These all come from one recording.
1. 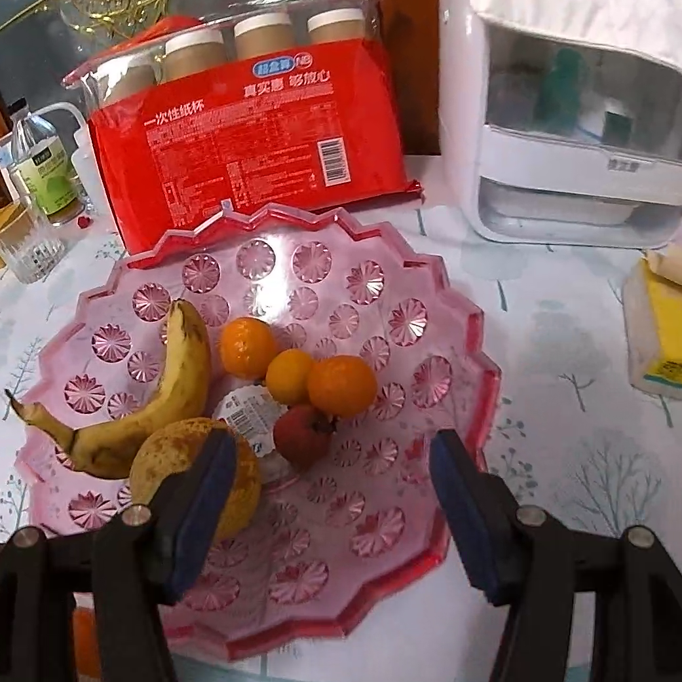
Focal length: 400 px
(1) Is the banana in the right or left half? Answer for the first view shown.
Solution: left
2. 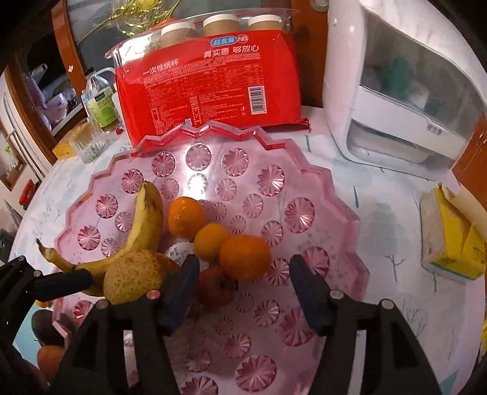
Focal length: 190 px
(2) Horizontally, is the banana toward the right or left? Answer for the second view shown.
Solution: left
